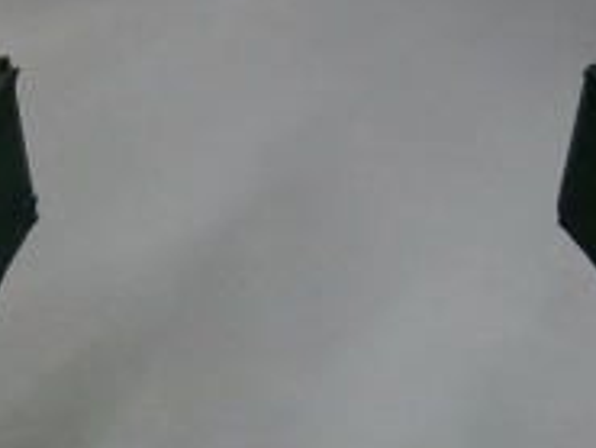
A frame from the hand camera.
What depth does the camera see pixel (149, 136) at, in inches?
6.7
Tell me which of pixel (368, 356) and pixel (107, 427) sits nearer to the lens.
pixel (107, 427)
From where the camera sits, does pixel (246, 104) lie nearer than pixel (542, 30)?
yes
